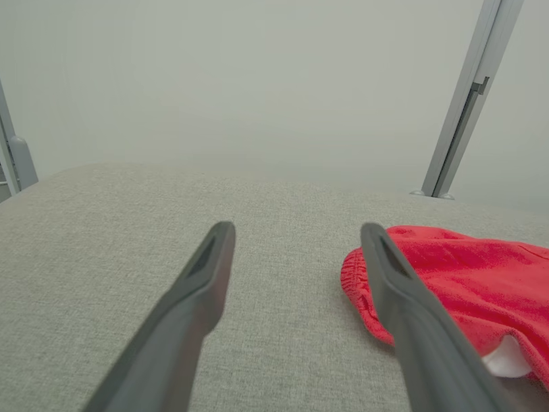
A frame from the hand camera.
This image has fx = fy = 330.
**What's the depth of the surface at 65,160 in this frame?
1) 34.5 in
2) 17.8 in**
1

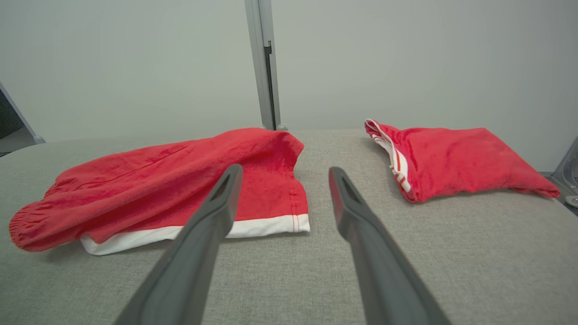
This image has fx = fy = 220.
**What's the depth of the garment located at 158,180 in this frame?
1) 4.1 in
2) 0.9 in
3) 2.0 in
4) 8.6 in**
4

